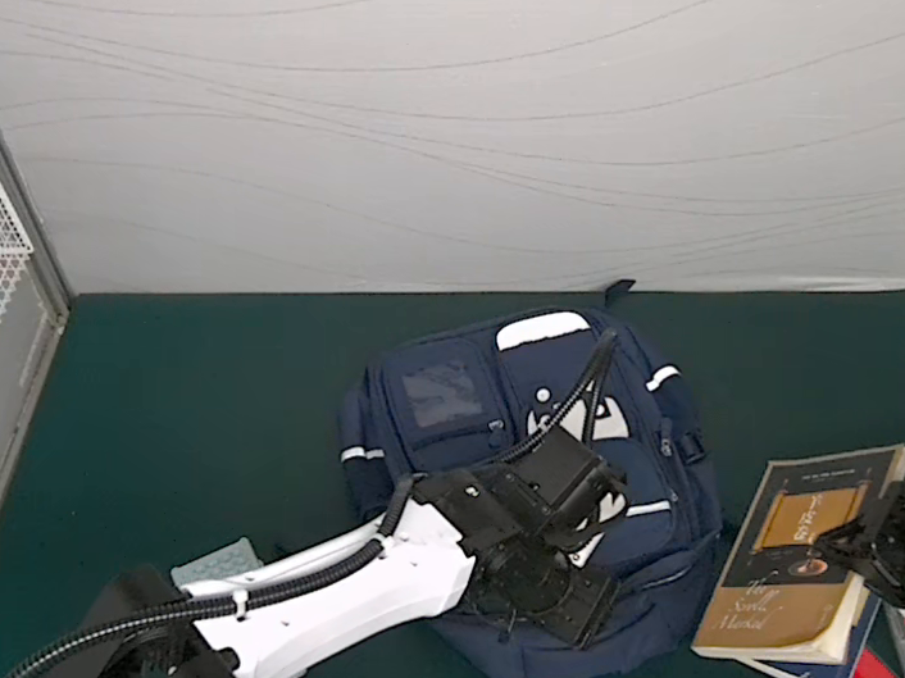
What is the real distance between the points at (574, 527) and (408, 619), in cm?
18.1
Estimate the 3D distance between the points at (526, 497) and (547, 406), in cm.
39.0
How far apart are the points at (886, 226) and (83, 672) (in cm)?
107.5
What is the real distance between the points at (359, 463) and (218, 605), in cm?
54.9
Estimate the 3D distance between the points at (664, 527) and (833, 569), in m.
0.212
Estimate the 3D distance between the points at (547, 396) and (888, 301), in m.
0.545
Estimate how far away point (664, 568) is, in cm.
90.8
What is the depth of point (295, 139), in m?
1.082
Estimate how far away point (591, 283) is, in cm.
125.8
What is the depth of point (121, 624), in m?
0.448
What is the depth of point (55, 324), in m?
1.261
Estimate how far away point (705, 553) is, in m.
0.915
